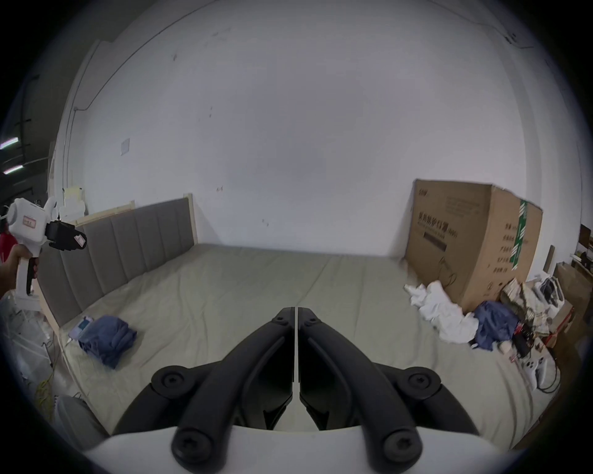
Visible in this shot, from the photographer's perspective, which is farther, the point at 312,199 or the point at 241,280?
the point at 312,199

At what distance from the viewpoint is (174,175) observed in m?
1.14

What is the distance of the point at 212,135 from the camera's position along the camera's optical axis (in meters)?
1.00

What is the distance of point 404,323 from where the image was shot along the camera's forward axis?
477mm

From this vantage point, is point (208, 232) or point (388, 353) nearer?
point (388, 353)

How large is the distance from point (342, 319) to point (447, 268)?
1.639ft

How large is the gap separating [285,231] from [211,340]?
31.59 inches

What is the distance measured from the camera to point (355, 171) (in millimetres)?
937

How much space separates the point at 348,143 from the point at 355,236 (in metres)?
0.56

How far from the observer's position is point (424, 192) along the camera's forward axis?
0.77 metres

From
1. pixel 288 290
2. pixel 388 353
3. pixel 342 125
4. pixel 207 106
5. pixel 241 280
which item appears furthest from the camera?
pixel 207 106

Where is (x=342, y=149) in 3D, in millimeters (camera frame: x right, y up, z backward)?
(268, 506, -910)

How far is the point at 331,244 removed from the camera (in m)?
1.09

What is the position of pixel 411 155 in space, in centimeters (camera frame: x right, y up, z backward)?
(68.7, 48.9, -83.4)

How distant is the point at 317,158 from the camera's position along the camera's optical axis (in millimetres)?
953

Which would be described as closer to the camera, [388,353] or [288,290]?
[388,353]

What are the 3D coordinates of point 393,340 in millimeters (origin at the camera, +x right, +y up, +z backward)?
(290, -309, -416)

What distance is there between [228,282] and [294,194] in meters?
0.63

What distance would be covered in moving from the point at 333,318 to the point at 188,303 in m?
0.54

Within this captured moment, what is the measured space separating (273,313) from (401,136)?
3.735ft

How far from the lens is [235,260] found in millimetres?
966

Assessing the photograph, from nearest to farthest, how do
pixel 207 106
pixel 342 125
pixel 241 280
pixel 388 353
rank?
pixel 388 353 < pixel 241 280 < pixel 342 125 < pixel 207 106

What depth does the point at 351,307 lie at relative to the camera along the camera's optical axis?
23.08 inches
